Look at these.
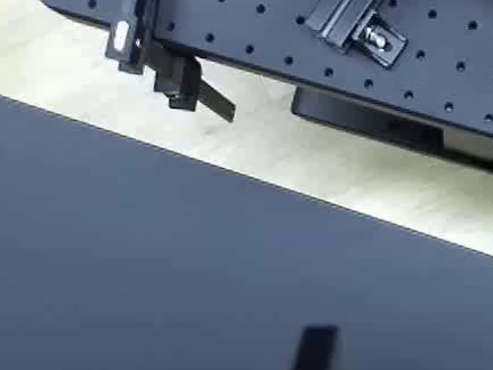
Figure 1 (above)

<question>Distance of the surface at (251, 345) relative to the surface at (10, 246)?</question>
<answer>0.206 meters.</answer>
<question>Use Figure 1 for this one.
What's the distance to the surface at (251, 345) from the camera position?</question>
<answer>0.653 meters.</answer>
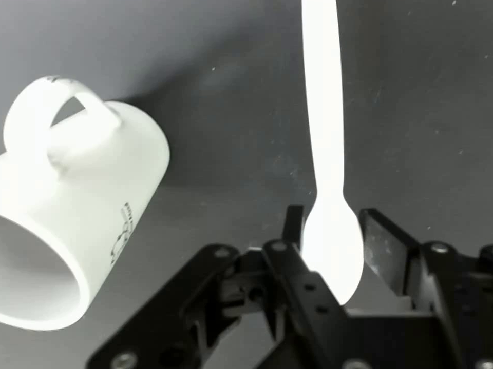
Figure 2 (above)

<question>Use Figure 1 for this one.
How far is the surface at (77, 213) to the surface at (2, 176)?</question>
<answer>0.066 meters.</answer>
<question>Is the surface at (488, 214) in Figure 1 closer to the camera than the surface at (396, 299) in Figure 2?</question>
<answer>No.</answer>
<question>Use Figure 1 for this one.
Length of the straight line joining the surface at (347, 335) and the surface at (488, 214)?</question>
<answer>0.757 meters.</answer>
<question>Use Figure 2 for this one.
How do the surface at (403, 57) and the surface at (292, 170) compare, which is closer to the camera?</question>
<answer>The surface at (403, 57).</answer>
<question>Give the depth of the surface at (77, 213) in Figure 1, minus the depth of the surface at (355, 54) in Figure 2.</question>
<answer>0.479 meters.</answer>
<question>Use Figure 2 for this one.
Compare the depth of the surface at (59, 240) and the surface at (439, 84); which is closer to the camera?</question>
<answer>The surface at (59, 240).</answer>
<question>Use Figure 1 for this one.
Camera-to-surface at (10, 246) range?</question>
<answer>0.705 meters.</answer>
